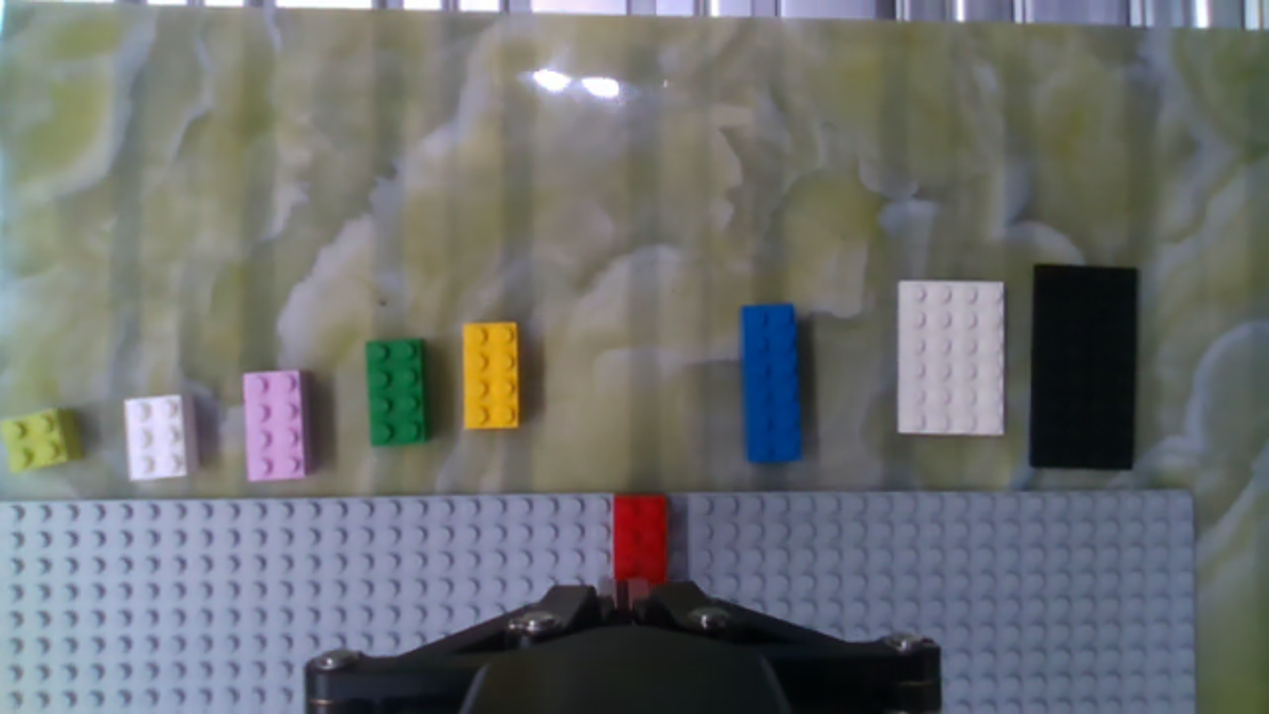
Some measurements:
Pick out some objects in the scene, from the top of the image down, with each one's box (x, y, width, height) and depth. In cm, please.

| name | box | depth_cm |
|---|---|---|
| black lego brick | [1029, 266, 109, 204] | 28.2 |
| white lego brick | [898, 282, 107, 154] | 27.9 |
| blue lego brick | [742, 303, 61, 161] | 27.3 |
| yellow lego brick | [464, 323, 55, 105] | 27.0 |
| green lego brick | [365, 339, 65, 107] | 26.9 |
| pink lego brick | [244, 371, 67, 111] | 26.6 |
| white lego brick | [125, 395, 73, 85] | 26.5 |
| yellow lego brick | [0, 409, 81, 63] | 26.4 |
| gray lego baseplate | [0, 492, 1196, 222] | 28.1 |
| blue lego brick | [668, 492, 528, 222] | 28.1 |
| blue lego brick | [0, 496, 613, 218] | 27.2 |

